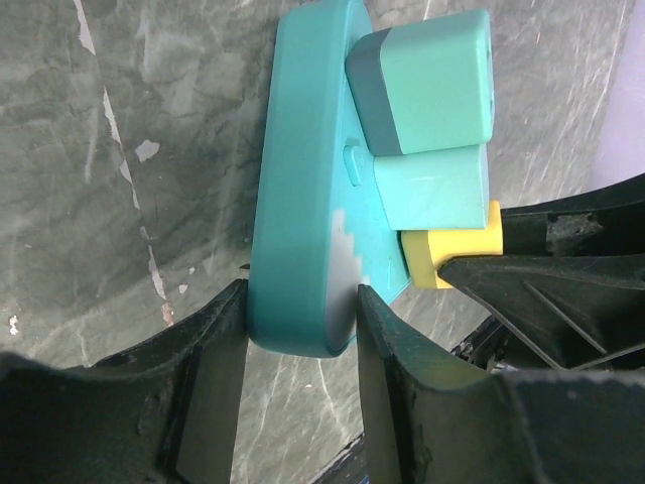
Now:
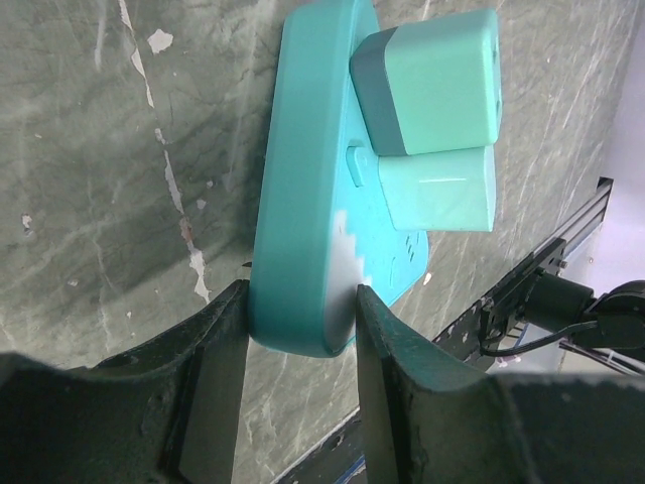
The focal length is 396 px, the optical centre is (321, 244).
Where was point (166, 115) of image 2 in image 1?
[151, 214]
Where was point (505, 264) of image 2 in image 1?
[483, 311]
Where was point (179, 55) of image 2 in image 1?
[165, 161]
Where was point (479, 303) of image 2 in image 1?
[458, 348]
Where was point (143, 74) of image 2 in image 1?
[130, 180]
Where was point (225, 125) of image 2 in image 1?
[207, 216]
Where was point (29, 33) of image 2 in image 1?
[25, 159]
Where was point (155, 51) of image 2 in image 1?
[142, 160]
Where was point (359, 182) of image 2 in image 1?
moved
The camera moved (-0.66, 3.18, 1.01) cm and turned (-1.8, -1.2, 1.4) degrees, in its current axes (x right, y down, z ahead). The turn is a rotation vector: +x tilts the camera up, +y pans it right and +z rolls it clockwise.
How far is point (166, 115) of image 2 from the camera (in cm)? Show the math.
Match in image 1: (151, 214)
Lens distortion: small
With the camera's turn undone = (151, 214) rotated by (1.8, 1.2, -1.4) degrees = (159, 206)
Disparity in y = 206 - 115 = 91 px
Pixels from centre = 206 - 244 = -38 px
Depth = (focal length * move down - pixels from centre * move ahead) / disparity = (396 * 3.18 - (-38) * 1.01) / 91 = (1259.28 - (-38.38)) / 91 = 1297.66 / 91 = 14.3 cm
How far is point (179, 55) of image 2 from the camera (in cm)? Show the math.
Match in image 1: (165, 161)
Lens distortion: small
With the camera's turn undone = (165, 161) rotated by (1.8, 1.2, -1.4) degrees = (171, 152)
Disparity in y = 152 - 55 = 97 px
Pixels from centre = 152 - 244 = -92 px
Depth = (focal length * move down - pixels from centre * move ahead) / disparity = (396 * 3.18 - (-92) * 1.01) / 97 = (1259.28 - (-92.92)) / 97 = 1352.2 / 97 = 13.9 cm
